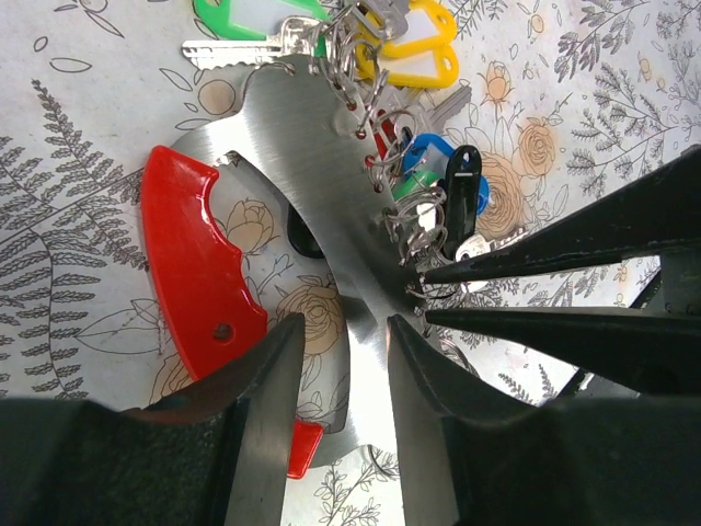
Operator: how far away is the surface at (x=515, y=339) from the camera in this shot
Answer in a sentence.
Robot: From the lens, the surface at (x=515, y=339) is about 12.4 cm away.
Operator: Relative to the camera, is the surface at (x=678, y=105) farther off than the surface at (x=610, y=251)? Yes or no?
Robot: Yes.
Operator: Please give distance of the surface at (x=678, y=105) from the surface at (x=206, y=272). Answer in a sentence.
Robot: Measured in 3D, the distance from the surface at (x=678, y=105) to the surface at (x=206, y=272) is 31.9 cm.
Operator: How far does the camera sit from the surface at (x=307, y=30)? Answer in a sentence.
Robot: The depth of the surface at (x=307, y=30) is 15.4 cm.
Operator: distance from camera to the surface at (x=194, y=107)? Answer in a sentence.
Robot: The surface at (x=194, y=107) appears at a camera distance of 13.6 cm.
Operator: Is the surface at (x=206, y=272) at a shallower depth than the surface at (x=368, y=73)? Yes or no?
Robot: Yes.
